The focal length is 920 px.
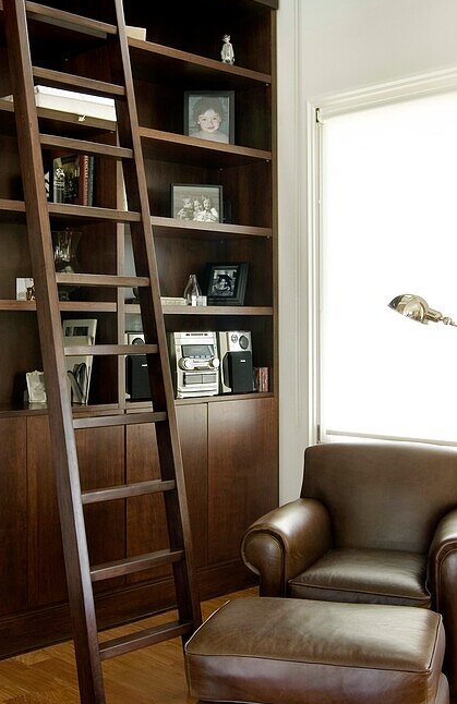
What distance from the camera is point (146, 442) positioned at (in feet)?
12.5

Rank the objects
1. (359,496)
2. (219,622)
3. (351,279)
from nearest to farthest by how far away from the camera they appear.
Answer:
(219,622)
(359,496)
(351,279)

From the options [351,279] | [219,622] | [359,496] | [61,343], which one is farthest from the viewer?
[351,279]

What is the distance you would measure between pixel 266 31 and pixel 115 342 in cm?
176

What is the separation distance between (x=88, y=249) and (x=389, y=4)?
1.68 meters

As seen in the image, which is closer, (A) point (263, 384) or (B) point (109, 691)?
(B) point (109, 691)

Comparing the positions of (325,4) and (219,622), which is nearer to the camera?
(219,622)

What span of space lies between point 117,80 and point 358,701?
2301 mm

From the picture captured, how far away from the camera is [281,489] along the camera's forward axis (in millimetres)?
4460

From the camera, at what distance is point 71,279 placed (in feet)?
10.0

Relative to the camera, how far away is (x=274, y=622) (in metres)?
2.44

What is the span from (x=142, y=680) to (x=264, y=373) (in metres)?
1.65

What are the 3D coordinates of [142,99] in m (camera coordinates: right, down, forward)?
(-0.41, -1.21, 4.34)

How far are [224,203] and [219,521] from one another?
5.18 feet

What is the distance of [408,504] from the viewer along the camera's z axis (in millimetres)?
3434

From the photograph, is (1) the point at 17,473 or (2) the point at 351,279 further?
(2) the point at 351,279

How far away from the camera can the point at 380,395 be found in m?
4.08

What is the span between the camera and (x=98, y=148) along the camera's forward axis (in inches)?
124

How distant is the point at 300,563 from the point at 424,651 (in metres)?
0.91

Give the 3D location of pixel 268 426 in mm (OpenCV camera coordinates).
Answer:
(190, 352, 4392)

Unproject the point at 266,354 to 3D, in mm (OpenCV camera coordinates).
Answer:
(183, 12, 4463)

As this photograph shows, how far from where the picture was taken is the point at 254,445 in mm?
4319

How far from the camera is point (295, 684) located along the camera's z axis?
226 centimetres
